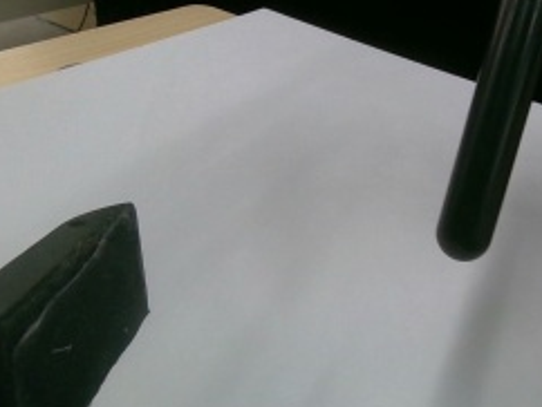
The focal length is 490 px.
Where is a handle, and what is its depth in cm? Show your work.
Position in the image: (507, 79)
Opposite edges: (470, 115), (519, 129)
Size in the image = sqrt((519 - 470)**2 + (129 - 115)**2) = 51 px
Physical size ~ 1.4 cm
Distance from the camera = focal length * physical size / size in the image = 490 * 1.4 / 51 = 13.5 cm
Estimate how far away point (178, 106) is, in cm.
37.8
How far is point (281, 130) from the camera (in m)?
0.374
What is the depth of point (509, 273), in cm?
28.9
